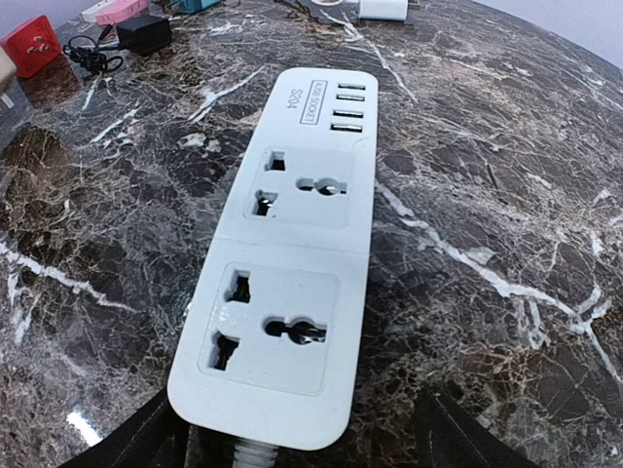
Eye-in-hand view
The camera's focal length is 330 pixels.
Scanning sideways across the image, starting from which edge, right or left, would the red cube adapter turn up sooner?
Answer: left
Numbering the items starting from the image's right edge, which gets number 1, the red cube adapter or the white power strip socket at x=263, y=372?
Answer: the white power strip socket
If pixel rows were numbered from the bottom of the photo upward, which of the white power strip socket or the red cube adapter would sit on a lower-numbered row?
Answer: the white power strip socket
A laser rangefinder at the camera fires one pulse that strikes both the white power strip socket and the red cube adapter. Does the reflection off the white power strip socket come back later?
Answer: no
